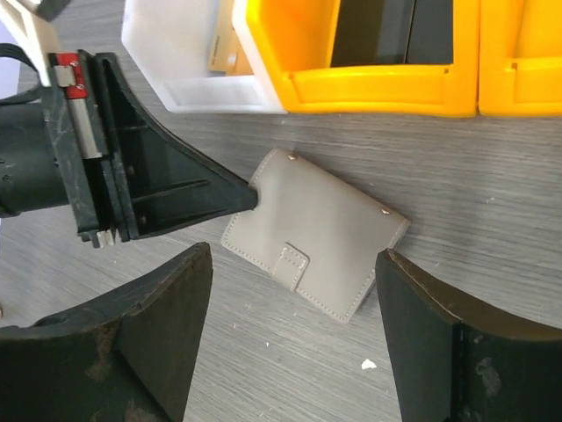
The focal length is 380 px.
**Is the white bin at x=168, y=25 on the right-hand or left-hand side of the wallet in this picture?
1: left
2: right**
1

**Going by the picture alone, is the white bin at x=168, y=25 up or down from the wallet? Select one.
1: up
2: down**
1

